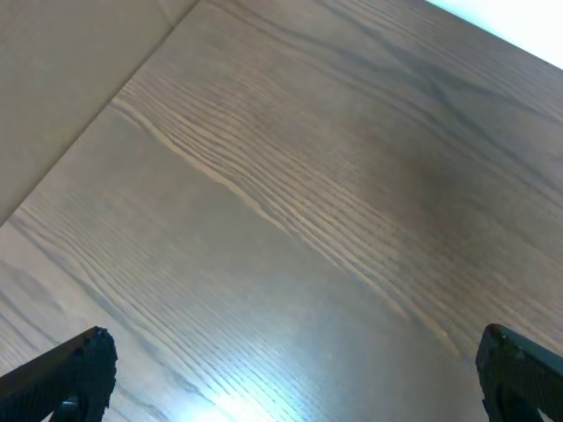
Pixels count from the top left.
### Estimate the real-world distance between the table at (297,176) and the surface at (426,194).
The distance is about 149 mm.

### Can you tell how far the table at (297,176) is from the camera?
Roughly 451 mm.

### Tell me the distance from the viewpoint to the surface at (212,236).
Looks like 444 mm.

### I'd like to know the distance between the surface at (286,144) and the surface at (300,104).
Approximately 56 mm.

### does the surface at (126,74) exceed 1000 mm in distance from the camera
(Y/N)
N

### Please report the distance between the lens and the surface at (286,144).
The surface at (286,144) sits about 463 mm away.

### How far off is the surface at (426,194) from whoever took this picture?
Roughly 430 mm from the viewpoint.

